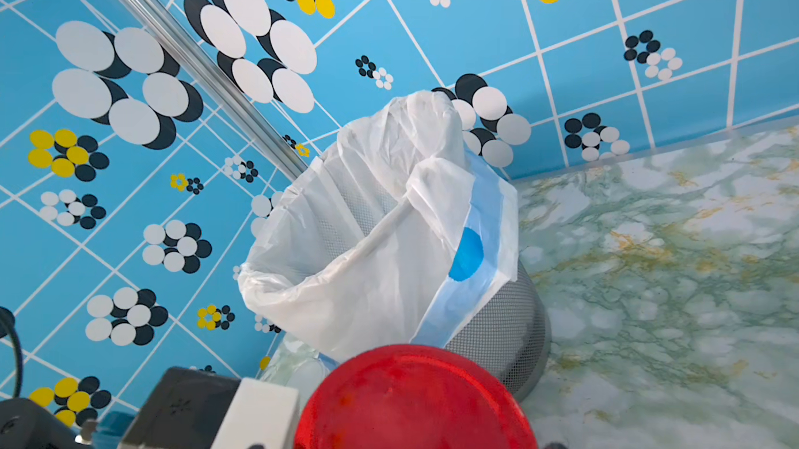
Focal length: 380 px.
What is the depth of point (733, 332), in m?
0.340
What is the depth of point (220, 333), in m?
0.789
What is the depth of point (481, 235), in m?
0.239
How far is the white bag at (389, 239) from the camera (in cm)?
27.9
